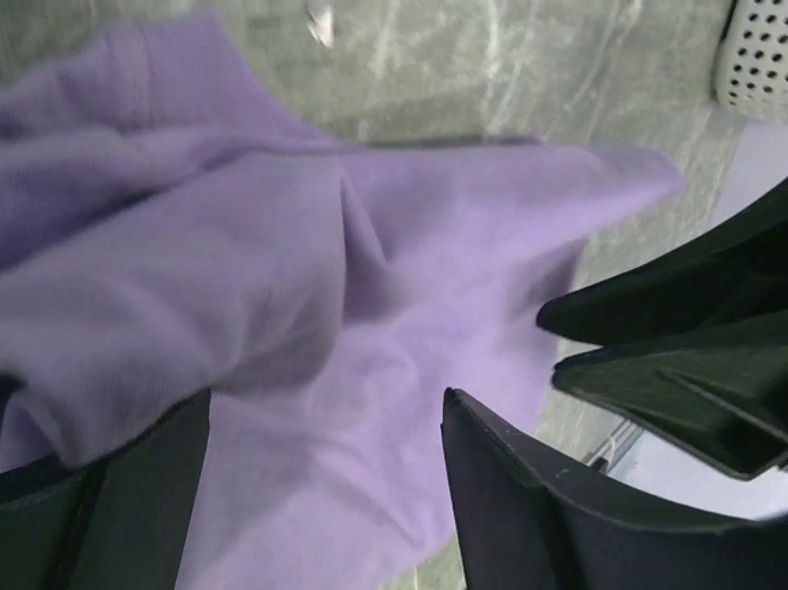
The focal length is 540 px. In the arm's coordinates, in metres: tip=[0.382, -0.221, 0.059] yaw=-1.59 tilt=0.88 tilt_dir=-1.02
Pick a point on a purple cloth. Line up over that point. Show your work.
Purple cloth: at (135, 237)
Where the gripper would land: (283, 373)
Gap right in the picture ≈ -0.041 m
Gap up in the picture ≈ 0.051 m
Picture right, in the arm's axes = (cos(yaw), sin(yaw)) = (cos(-1.59), sin(-1.59)) = (-0.019, -1.000)
Picture up, in the arm's axes = (-sin(yaw), cos(yaw)) = (1.000, -0.019)
Move = gap right * picture right + gap up * picture up = -0.041 * (-0.019, -1.000) + 0.051 * (1.000, -0.019) = (0.052, 0.040) m
Goal = tip + move = (0.382, -0.221) + (0.052, 0.040) = (0.434, -0.181) m
Distance to move = sqrt(0.052^2 + 0.040^2) = 0.066 m
Lined up to begin with (within 0.02 m)? 0.066 >= 0.02, so no
